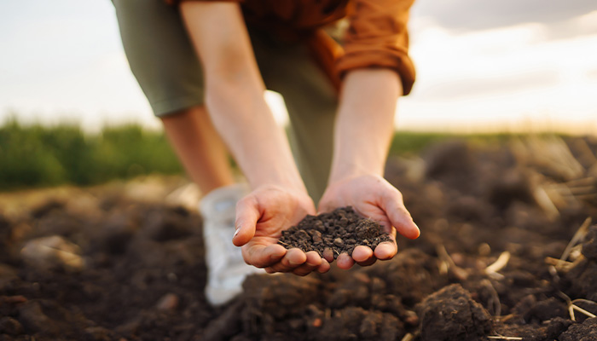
Q1. quick q: the white sneaker farther from cam than the soil clump in hand? Answer yes or no.
A1. yes

Q2. Is the camera more than 40cm away from the sleeve cuff at 379,61? Answer yes or no.
A2. yes

Q3. the depth at the spot at pixel 443,274? [centimeters]
A3. 87.3cm

Q4. Is the distance from the camera to the spot at pixel 265,204 greater than the distance to the spot at pixel 226,218? Answer yes or no.
A4. no

